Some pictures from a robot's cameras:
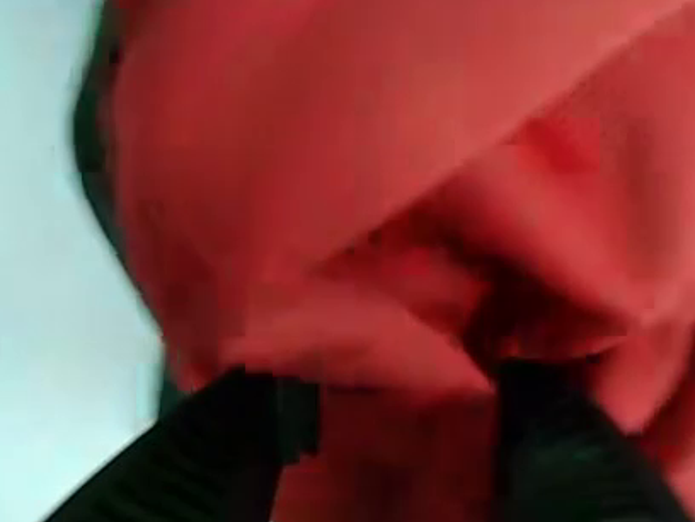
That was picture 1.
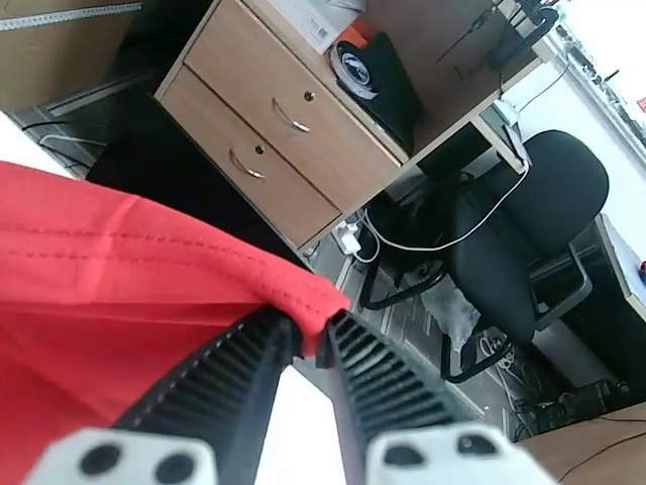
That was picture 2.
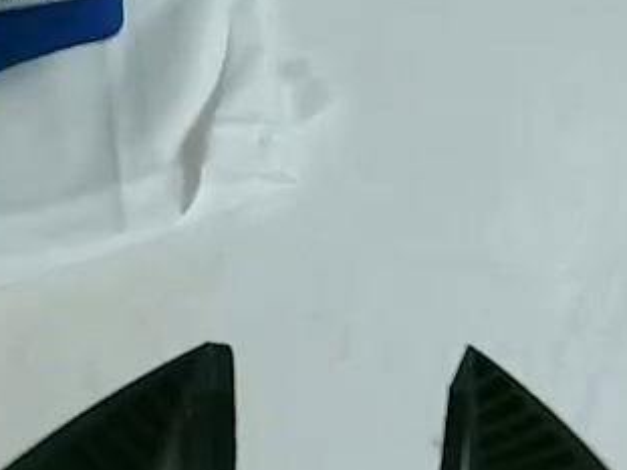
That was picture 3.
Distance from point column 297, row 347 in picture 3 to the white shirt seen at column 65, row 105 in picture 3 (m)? 0.105
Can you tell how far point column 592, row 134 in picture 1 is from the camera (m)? 0.116
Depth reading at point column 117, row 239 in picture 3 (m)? 0.279
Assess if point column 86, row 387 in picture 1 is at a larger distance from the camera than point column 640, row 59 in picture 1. yes
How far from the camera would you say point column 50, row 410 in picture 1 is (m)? 0.189
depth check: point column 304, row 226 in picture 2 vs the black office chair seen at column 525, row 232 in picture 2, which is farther black office chair seen at column 525, row 232 in picture 2
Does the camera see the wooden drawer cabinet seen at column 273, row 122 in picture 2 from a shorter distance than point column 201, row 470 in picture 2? no
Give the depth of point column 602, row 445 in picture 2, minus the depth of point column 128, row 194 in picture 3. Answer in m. 1.213
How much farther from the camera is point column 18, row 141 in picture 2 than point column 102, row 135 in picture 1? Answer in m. 0.123
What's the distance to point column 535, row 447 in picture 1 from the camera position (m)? 0.103
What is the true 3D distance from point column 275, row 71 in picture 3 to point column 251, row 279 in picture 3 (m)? 0.068
